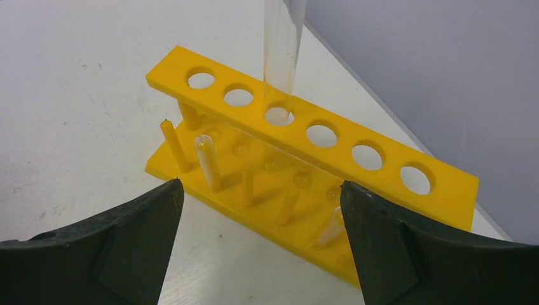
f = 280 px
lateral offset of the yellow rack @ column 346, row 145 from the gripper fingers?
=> Right 54 millimetres
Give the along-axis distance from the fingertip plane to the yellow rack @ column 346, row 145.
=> 36 millimetres
